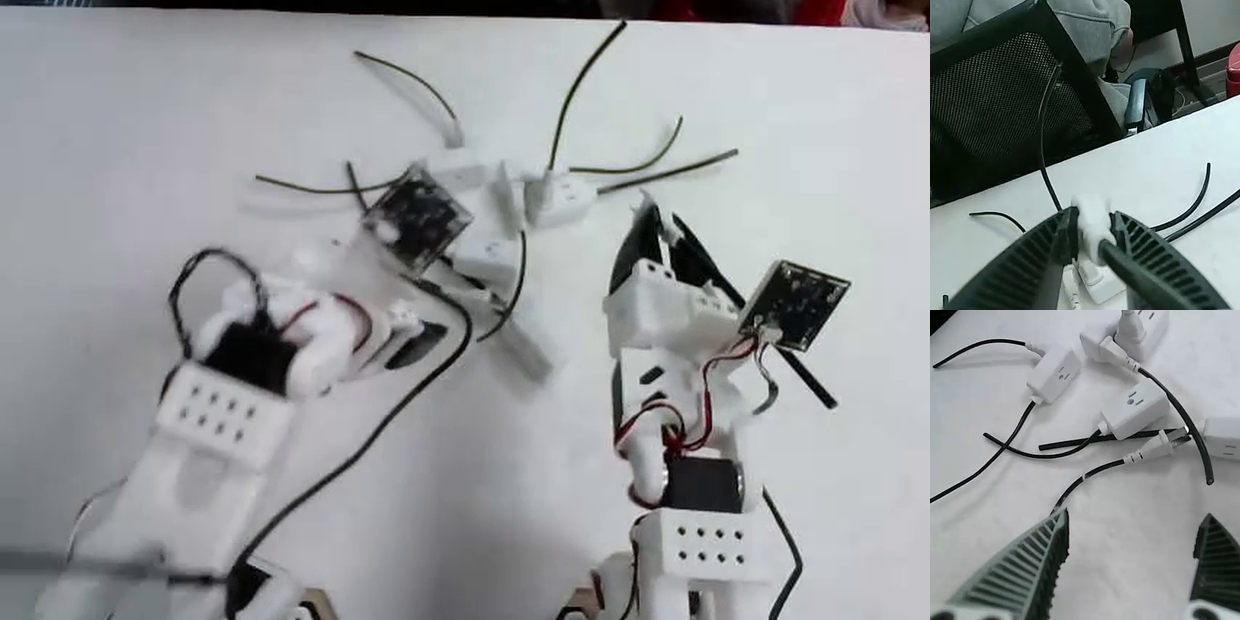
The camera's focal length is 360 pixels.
the white plug located at column 1089, row 206 camera distance: 136 mm.
the spot at column 1190, row 120 distance from viewpoint: 429 mm.
the spot at column 1155, row 155 vs the white socket located at column 1099, row 284 closest: The white socket located at column 1099, row 284.
depth reading for the spot at column 1010, row 187: 478 mm.
the spot at column 1198, row 188 z distance from camera: 338 mm.
the white plug located at column 1089, row 206–the spot at column 946, row 98 distance: 480 mm.
